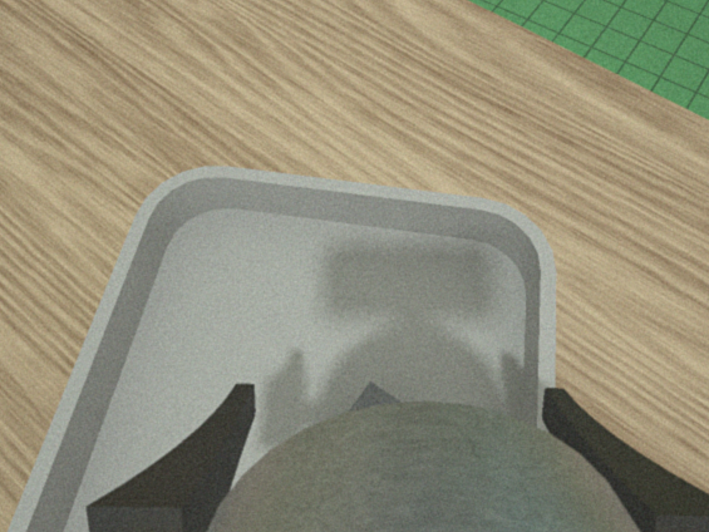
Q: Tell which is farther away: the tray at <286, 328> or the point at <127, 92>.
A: the point at <127, 92>
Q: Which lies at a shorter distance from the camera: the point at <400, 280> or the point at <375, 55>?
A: the point at <400, 280>
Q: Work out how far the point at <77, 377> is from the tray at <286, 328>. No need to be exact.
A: about 9 centimetres
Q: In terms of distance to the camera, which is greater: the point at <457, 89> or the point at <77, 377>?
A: the point at <457, 89>
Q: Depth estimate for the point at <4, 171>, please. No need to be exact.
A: about 31 centimetres
